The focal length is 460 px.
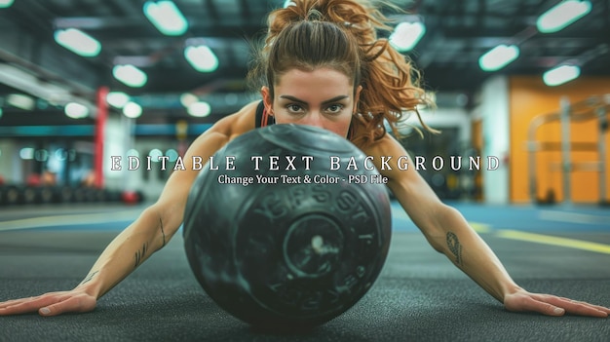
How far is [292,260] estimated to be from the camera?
949mm

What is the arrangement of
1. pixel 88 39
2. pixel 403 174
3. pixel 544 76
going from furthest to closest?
pixel 544 76, pixel 88 39, pixel 403 174

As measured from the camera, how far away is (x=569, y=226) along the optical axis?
17.0ft

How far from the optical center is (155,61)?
12.2m

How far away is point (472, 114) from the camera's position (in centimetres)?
1598

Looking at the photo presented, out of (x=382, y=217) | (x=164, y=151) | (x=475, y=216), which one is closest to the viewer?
(x=382, y=217)

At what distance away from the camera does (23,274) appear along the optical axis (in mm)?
2174

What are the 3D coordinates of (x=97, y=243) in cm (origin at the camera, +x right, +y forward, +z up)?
(-163, 357, -57)

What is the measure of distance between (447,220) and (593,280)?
98 centimetres

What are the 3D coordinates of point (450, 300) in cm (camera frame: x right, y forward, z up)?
(53, 165, -47)

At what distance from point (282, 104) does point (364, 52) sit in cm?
46

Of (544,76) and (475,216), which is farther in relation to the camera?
(544,76)

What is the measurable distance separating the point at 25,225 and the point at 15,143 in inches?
654

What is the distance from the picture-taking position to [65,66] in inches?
444

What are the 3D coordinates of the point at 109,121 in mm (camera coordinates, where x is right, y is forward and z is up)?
(-7291, 16984, 1854)

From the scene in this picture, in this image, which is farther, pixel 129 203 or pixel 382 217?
pixel 129 203

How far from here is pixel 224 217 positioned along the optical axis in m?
0.98

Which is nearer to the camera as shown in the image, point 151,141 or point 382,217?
point 382,217

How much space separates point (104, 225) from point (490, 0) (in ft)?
25.8

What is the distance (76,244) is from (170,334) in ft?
8.99

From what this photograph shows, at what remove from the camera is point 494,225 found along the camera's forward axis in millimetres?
5406

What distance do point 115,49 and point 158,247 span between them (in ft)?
37.5

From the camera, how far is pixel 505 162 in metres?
12.9
